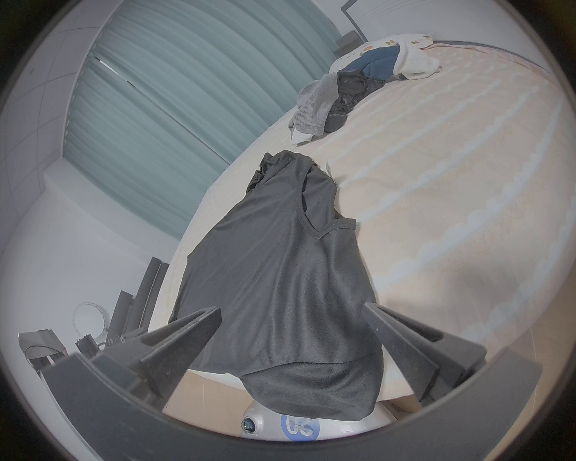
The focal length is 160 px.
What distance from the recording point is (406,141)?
0.177 metres

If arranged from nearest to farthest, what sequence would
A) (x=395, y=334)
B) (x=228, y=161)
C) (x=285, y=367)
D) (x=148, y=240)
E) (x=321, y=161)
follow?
(x=395, y=334), (x=285, y=367), (x=321, y=161), (x=228, y=161), (x=148, y=240)

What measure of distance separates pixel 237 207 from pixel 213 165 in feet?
4.828

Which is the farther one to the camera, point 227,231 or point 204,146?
point 204,146

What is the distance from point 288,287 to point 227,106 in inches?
66.51

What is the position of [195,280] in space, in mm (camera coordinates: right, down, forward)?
(-286, 152, 424)

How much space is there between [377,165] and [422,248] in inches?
5.48

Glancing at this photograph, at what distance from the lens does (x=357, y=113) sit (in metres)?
0.310

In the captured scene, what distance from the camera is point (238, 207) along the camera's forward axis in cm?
45.0

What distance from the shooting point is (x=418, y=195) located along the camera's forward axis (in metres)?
0.135

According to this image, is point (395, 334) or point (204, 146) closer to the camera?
point (395, 334)

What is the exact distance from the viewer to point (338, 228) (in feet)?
0.533

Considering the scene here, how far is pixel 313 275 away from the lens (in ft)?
0.563

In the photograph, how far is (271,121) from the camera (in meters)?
1.304

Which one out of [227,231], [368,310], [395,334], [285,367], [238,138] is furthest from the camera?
[238,138]

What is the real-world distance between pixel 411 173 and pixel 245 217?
1.134 ft

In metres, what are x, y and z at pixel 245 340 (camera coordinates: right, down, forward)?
(-0.057, 0.149, 0.181)

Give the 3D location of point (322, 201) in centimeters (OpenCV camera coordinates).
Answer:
(5.1, -4.3, 22.5)

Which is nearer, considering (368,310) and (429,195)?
(368,310)

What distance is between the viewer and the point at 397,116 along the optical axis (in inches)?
8.40

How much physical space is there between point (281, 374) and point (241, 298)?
13.6 centimetres

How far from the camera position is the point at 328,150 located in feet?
0.993

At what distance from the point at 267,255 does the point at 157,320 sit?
80.7cm
